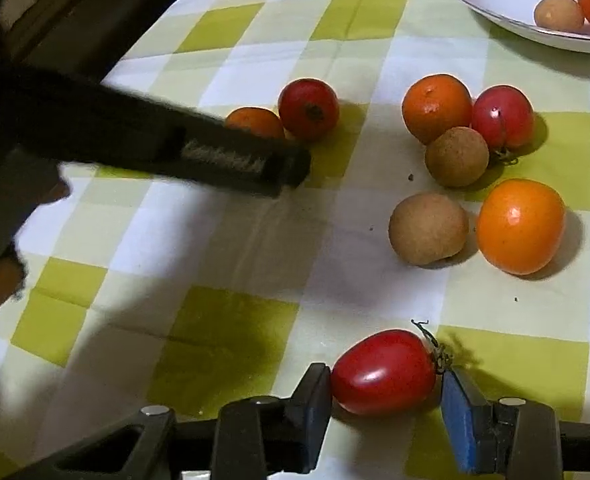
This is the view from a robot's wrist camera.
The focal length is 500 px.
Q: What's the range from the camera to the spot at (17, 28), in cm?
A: 31.4
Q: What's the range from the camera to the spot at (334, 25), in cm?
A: 29.4
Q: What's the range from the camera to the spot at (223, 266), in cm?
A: 22.0
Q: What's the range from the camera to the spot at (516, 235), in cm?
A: 15.5
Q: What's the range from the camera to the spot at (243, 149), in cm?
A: 15.6
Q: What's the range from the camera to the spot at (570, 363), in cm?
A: 14.5
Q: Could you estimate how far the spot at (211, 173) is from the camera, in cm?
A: 15.0
